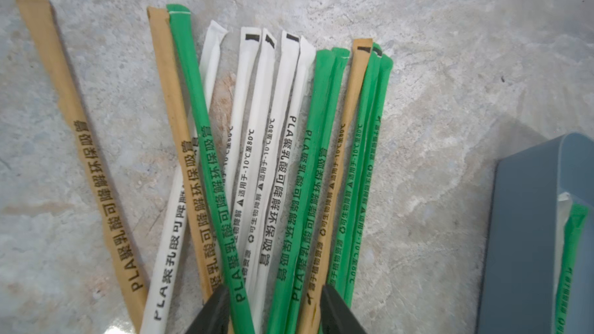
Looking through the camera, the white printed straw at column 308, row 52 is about 6.5 in away.
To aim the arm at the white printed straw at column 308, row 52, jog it 0.9 in right and 3.4 in up.
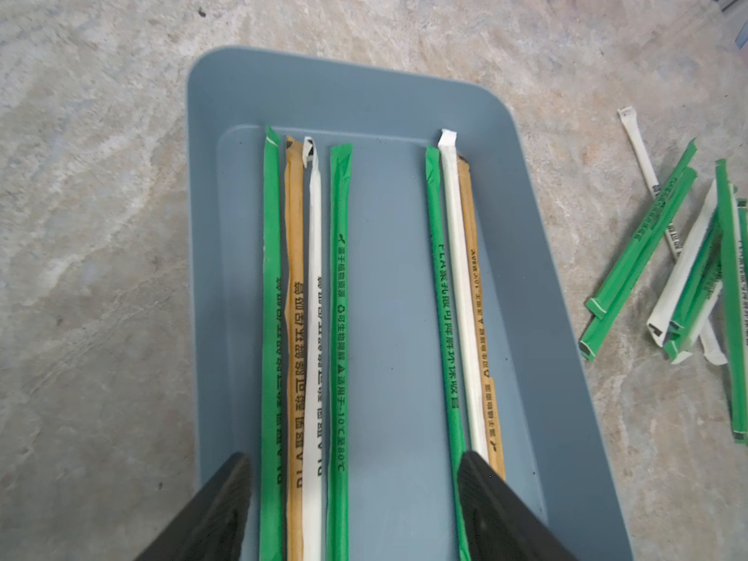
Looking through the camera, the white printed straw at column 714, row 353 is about 10.1 in away.
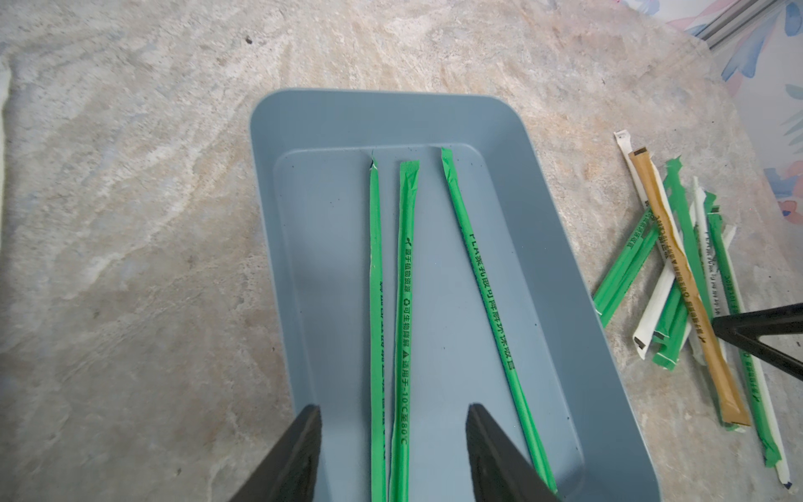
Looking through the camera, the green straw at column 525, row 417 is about 7.0 in away.
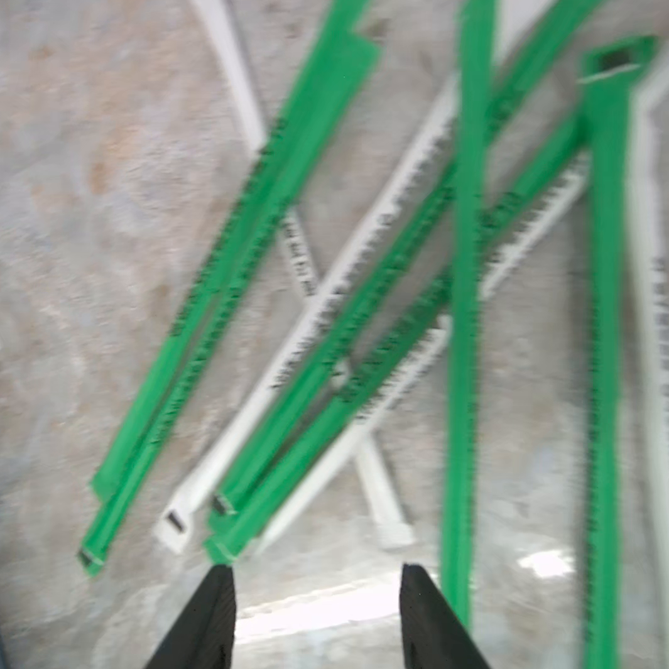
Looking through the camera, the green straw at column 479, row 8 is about 5.9 in away.
